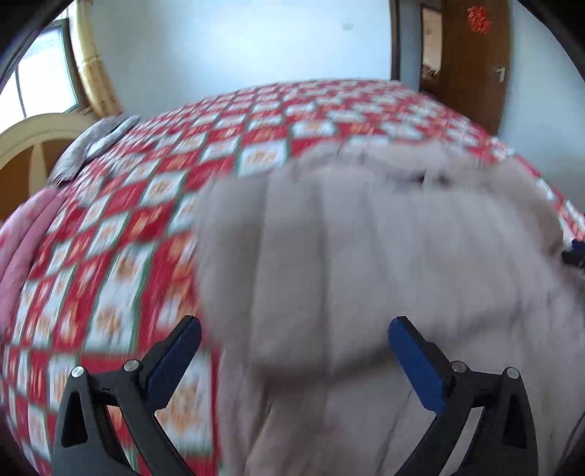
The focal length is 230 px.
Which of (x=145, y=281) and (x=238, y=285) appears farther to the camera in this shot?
(x=145, y=281)

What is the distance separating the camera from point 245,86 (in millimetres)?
1583

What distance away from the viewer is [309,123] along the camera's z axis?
0.437 metres

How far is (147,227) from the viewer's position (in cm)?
28.8

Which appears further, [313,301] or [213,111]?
[213,111]

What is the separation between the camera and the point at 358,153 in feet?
0.815

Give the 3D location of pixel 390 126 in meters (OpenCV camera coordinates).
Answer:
(0.218, -0.285, 0.423)

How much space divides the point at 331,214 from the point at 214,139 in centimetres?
41.6

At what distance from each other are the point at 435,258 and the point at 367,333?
9.1cm

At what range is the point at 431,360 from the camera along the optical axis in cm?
6.6

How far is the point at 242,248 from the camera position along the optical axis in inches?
6.75

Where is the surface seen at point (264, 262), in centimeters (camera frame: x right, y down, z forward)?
(-2.2, 0.7, 16.6)

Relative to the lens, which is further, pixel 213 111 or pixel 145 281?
pixel 213 111

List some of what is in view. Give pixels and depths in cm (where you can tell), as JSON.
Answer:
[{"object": "curved headboard", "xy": [32, 143]}, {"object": "beige puffer coat", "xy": [365, 237], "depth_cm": 18.2}, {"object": "striped pillow", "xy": [94, 147]}]

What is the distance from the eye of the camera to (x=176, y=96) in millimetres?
1493

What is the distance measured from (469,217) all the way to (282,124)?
1.384 feet

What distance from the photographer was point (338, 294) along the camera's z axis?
0.148 meters

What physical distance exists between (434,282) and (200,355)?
189 mm
